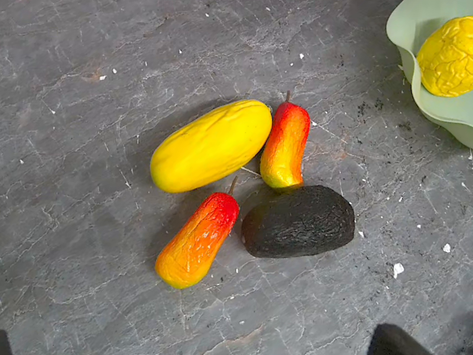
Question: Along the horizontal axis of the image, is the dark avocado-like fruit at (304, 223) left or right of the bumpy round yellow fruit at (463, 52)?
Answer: left

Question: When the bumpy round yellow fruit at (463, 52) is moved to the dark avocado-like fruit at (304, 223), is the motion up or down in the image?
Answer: down

